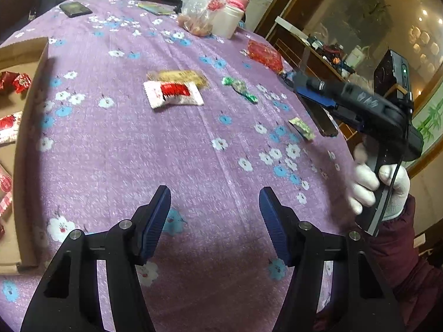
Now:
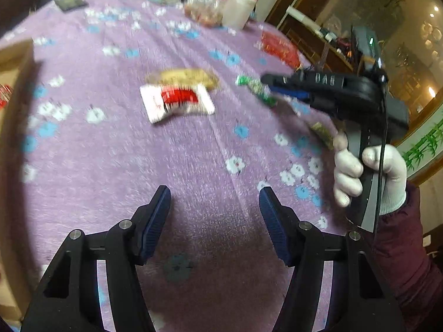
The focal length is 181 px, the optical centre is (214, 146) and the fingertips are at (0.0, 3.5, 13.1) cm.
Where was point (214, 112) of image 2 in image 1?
[203, 104]
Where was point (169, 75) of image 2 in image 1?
[166, 74]
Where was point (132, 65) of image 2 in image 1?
[134, 65]
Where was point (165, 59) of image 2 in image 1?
[162, 62]
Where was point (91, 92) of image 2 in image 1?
[101, 84]
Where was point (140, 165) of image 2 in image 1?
[143, 139]
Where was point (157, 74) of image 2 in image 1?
[156, 73]
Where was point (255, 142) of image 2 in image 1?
[236, 129]
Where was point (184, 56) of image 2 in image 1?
[178, 60]
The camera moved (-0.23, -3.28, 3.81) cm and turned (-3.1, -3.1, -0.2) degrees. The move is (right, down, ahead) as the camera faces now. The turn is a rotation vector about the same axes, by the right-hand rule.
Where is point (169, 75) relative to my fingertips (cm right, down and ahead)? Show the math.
Match in image 1: (166, 74)
Lens distortion: too large to triangulate
Estimated depth ~ 20.0 cm
Right of the camera ~ -5.4 cm
Down from the camera ~ -8.6 cm
Offset = (right, down, depth) - fingertips = (-5.4, -8.6, 20.0) - (0.0, 3.5, 13.1) = (-5.4, -12.1, 6.9) cm
Would closing now pinch that exact spot? no
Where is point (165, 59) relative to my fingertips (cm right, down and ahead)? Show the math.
Match in image 1: (162, 62)
Lens distortion: too large to triangulate
Estimated depth ~ 22.9 cm
Right of the camera ~ -6.8 cm
Down from the camera ~ -12.3 cm
Offset = (right, down, depth) - fingertips = (-6.8, -12.3, 22.9) - (0.0, 3.5, 13.1) = (-6.8, -15.8, 9.8) cm
Would closing now pinch that exact spot? no
